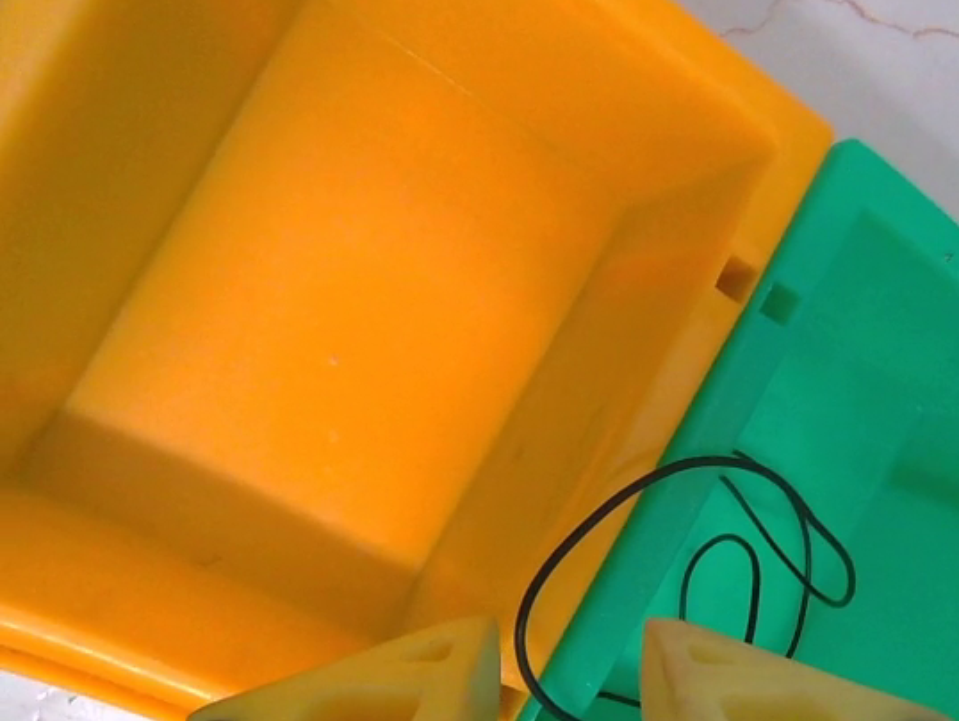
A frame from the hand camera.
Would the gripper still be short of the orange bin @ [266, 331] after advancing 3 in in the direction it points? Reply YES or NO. YES.
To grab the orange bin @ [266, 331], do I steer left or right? That's left.
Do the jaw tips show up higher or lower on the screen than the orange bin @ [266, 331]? The jaw tips are lower in the photo.
